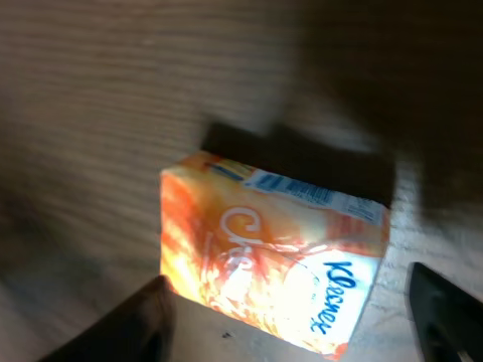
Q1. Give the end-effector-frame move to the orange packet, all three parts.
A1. 0.2 centimetres left; 1.4 centimetres up; 0.9 centimetres forward.

